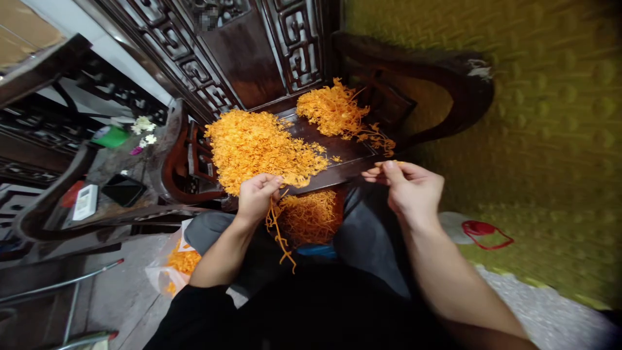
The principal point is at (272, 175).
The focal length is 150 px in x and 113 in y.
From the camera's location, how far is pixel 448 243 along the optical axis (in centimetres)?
22.3

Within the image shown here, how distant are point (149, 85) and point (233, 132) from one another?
0.479m

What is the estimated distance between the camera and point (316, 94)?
0.517m

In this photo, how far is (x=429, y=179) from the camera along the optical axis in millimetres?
231

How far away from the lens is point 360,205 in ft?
1.194

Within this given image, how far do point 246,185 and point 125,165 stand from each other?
484mm

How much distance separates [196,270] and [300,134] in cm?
73.4

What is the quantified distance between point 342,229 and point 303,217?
0.140 m

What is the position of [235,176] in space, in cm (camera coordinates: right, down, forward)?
(-11.0, 0.5, 45.4)

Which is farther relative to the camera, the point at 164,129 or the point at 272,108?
the point at 272,108

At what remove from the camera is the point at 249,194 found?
0.259 meters

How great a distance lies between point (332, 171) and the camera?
18.94 inches

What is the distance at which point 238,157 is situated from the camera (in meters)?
0.448

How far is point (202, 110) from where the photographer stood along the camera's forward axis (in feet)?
1.948

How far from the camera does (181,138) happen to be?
445 mm

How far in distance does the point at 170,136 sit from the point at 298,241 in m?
0.656

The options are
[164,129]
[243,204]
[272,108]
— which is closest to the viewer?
[243,204]

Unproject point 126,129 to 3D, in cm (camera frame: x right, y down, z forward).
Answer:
(-58.5, -24.3, 61.0)

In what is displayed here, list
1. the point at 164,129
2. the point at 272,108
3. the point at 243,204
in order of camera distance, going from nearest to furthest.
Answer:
the point at 243,204 → the point at 164,129 → the point at 272,108

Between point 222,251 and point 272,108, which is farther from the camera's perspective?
point 272,108

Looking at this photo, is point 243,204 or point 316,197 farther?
point 316,197

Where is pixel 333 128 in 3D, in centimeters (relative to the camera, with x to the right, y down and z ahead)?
(19.6, -19.8, 49.0)

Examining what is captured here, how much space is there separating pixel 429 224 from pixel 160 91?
0.932 meters
